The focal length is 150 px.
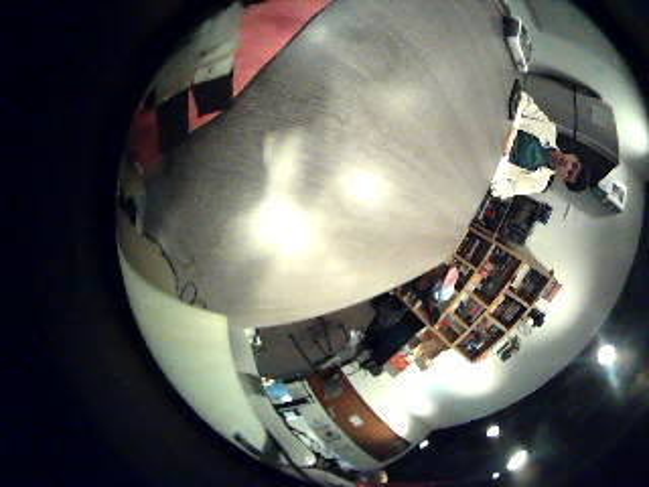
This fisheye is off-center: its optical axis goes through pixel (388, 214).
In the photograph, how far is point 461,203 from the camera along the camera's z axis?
327 millimetres

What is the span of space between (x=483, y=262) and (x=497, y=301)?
1.617 feet

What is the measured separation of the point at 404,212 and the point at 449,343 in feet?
7.634

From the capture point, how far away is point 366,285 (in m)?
0.234

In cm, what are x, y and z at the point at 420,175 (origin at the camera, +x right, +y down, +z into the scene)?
(4.2, -5.2, 19.5)

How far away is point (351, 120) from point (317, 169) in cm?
4.9

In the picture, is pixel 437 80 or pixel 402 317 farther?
pixel 402 317

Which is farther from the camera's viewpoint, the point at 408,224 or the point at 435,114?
the point at 408,224

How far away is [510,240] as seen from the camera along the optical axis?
1503 mm

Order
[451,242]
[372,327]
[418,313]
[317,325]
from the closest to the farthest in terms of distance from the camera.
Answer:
[451,242]
[317,325]
[418,313]
[372,327]

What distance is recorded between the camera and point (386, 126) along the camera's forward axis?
0.436 feet

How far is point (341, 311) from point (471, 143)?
2.074m

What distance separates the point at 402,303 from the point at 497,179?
6.754ft

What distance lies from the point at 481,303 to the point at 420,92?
204.8cm

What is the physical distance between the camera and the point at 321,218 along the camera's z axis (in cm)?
13.5

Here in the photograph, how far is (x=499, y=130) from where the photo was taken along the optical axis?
318 mm

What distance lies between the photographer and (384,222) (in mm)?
192

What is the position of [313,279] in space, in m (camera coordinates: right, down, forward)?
(-0.090, 0.076, 0.160)

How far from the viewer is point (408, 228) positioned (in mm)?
233

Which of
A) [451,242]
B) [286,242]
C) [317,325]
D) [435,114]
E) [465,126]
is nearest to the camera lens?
[286,242]

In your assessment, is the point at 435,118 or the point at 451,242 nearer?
the point at 435,118

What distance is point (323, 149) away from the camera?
10.9 centimetres

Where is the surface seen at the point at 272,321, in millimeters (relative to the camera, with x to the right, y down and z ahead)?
(-157, 144, 143)
